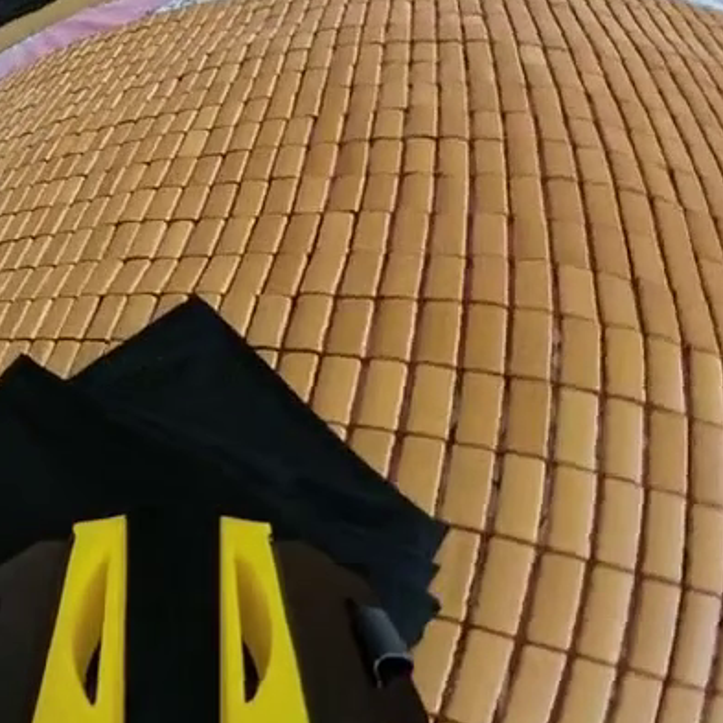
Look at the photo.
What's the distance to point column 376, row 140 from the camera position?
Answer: 46 centimetres.
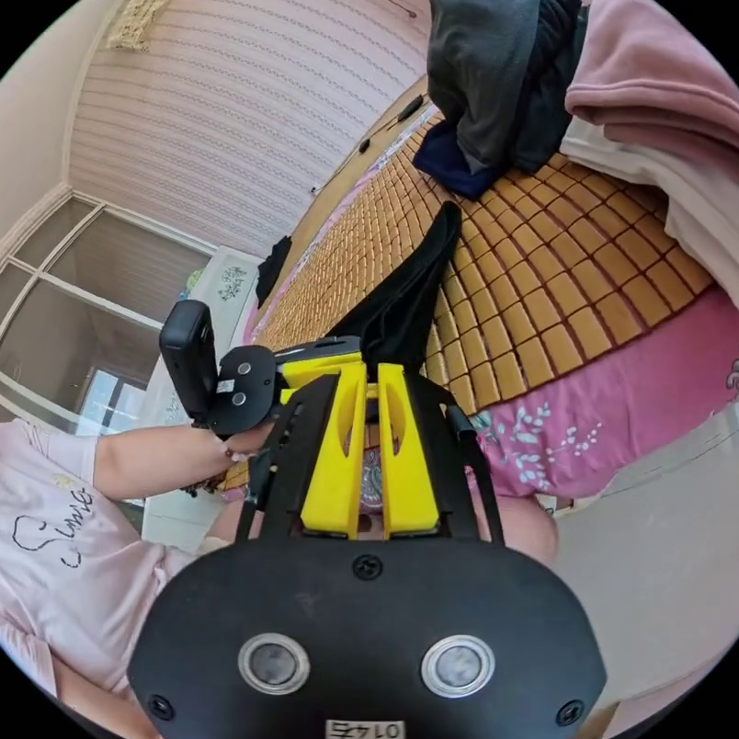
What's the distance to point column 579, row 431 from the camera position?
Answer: 17 centimetres.
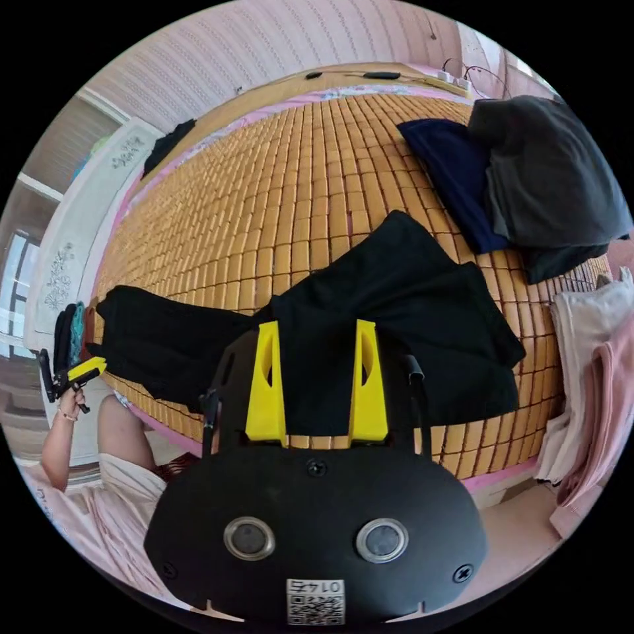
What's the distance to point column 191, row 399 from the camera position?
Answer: 26 centimetres.
